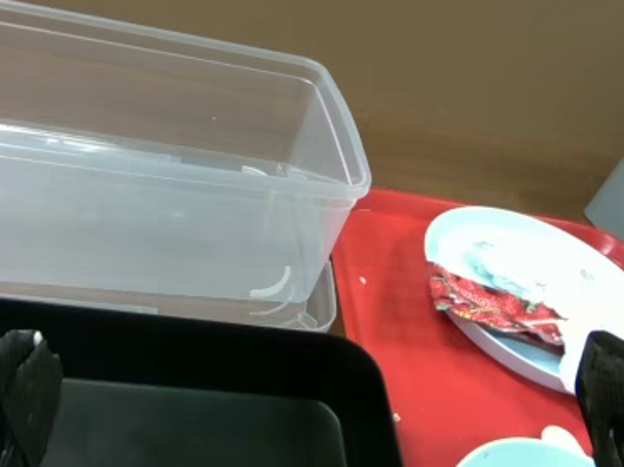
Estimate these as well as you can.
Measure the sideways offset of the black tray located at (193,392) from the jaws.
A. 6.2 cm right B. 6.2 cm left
B
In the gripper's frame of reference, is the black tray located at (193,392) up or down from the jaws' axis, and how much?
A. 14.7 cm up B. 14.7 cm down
B
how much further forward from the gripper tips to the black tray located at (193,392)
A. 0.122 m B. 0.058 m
A
